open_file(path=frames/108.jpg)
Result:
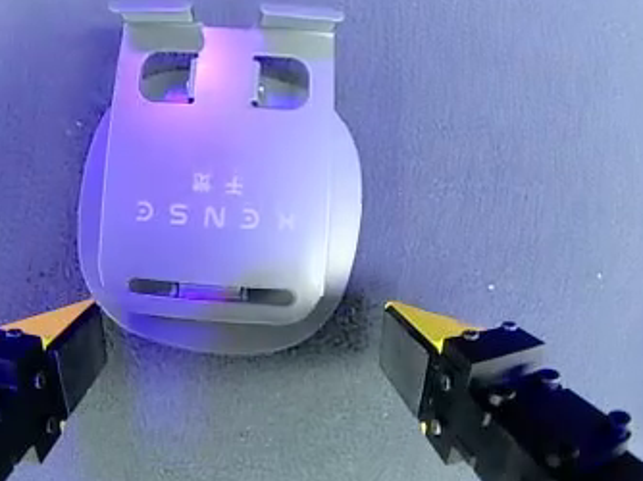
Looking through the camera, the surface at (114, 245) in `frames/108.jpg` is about 3.6 in away.
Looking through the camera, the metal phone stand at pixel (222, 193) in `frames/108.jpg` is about 3.8 in away.
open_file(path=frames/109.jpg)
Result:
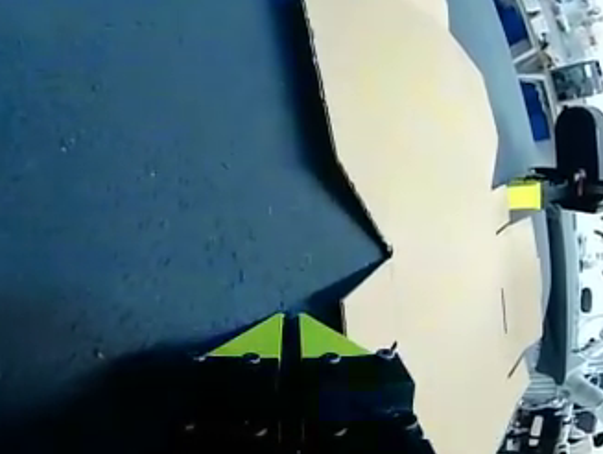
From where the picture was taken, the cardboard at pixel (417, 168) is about 7.1 in away.
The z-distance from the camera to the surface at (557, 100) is 133.7 in.
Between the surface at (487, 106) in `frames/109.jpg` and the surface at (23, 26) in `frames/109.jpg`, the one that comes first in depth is the surface at (23, 26) in `frames/109.jpg`.
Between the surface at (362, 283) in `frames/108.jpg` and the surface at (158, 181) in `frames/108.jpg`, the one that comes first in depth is the surface at (158, 181) in `frames/108.jpg`.
